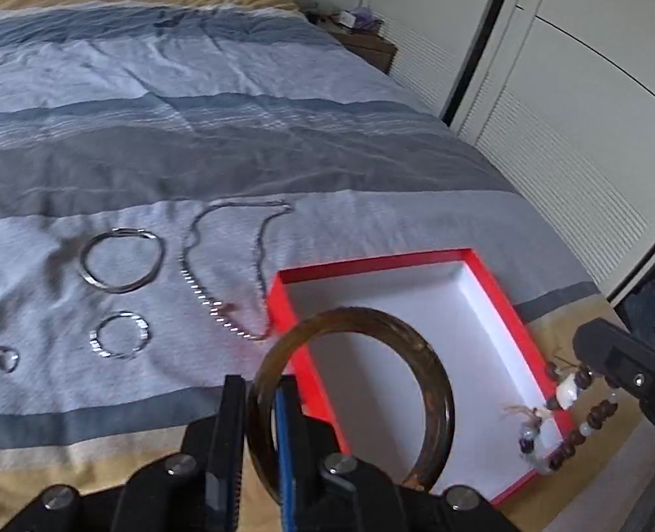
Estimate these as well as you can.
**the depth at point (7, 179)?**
~11.7 inches

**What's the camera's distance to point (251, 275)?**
~12.2 inches

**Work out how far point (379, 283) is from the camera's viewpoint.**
~13.2 inches

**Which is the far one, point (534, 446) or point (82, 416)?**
Point (534, 446)

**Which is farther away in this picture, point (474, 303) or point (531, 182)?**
Point (531, 182)

